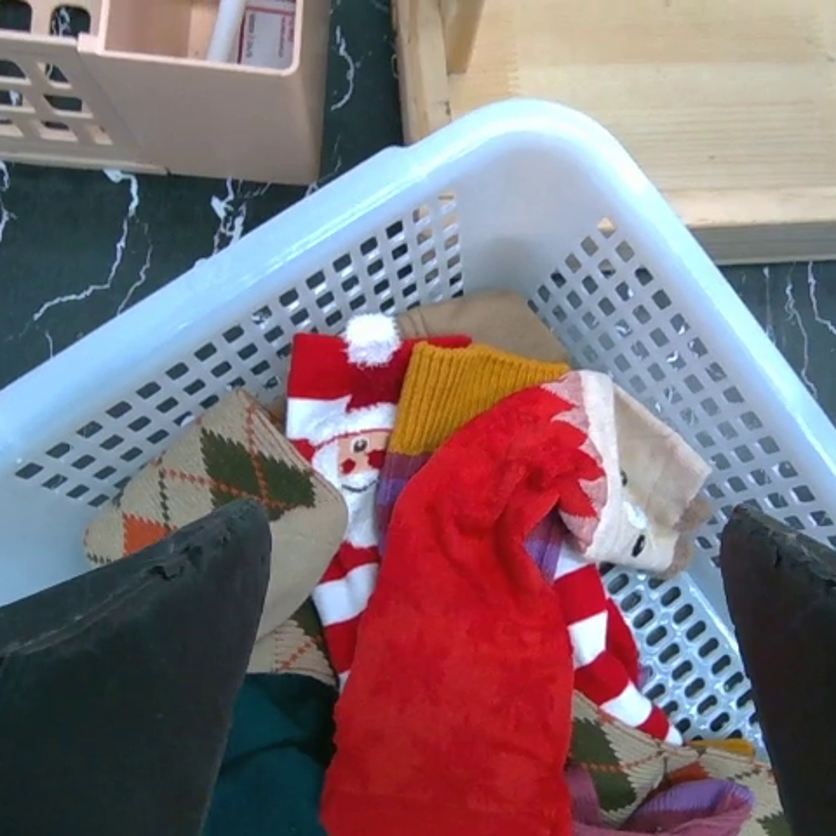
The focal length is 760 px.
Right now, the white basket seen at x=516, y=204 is 15 centimetres from the gripper tips.
